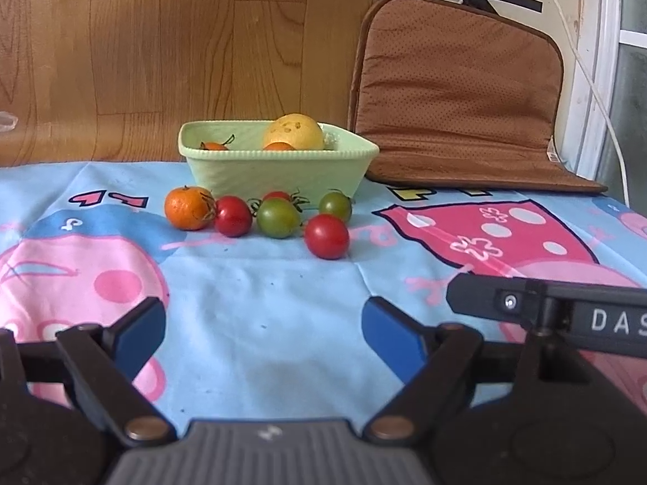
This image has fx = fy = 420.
Operator: Suppose a robot labels objects in order along a horizontal pass, and the yellow fruit at (294,130) gets an earlier label than the orange tomato at (188,207). Did it start at the left or right?
Robot: right
Operator: Which side edge, left or right, could the orange tomato at (188,207) reach only after the longer sideways trip?
Robot: right
